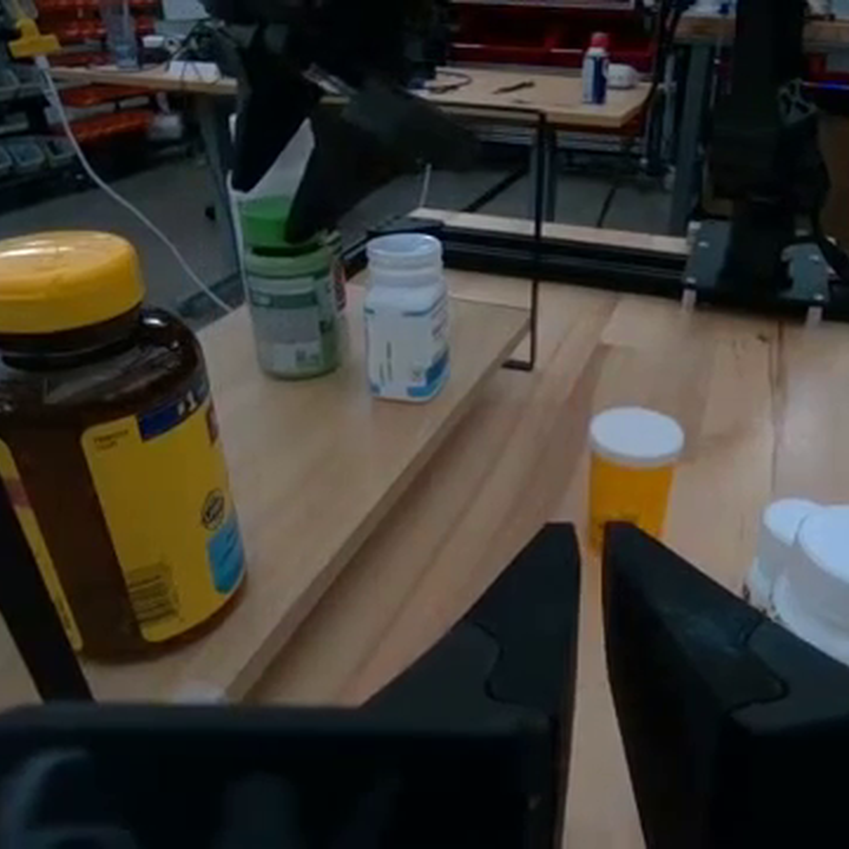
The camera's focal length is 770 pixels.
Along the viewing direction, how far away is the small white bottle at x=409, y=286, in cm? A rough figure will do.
40 cm

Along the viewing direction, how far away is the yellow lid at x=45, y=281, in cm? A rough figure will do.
21 cm

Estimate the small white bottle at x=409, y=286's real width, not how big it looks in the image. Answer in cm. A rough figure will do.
4 cm

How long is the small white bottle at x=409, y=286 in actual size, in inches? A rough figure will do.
4 in

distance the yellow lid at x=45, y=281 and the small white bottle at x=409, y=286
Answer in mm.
204 mm

